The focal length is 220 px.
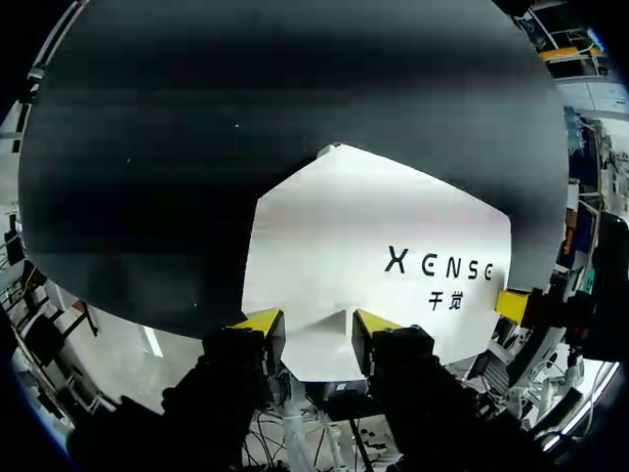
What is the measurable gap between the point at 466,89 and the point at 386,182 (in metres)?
0.186

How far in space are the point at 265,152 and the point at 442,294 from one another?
0.530ft

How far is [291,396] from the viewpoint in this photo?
2.713ft

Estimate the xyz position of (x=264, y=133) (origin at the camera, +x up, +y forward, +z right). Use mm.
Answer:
(73, 139, -36)

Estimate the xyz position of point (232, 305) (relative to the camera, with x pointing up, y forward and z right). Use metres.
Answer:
(-0.058, 0.165, -0.069)

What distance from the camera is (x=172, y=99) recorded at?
0.117 metres

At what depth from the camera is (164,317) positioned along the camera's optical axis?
15.7 centimetres

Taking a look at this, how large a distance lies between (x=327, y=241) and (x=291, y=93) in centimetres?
11.3

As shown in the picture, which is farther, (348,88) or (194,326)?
(194,326)

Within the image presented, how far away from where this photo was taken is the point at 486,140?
17.0 centimetres

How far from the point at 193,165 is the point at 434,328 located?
21.4 centimetres

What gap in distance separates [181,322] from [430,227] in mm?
217

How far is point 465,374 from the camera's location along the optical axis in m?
1.124

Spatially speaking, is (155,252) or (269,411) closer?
(155,252)

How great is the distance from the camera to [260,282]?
4.15 inches

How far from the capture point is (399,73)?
14.0 centimetres

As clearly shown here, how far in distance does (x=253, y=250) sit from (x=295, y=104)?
0.109 m

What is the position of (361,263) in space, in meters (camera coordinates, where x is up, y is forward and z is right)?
(-0.015, 0.114, 0.025)

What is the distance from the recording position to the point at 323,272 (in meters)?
0.109

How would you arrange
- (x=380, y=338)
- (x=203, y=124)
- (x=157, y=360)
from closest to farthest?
(x=380, y=338)
(x=203, y=124)
(x=157, y=360)

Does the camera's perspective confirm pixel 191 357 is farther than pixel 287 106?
Yes

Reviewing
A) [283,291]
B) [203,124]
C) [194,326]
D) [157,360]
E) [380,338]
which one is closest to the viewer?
[380,338]

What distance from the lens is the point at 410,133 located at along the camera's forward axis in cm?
15.5
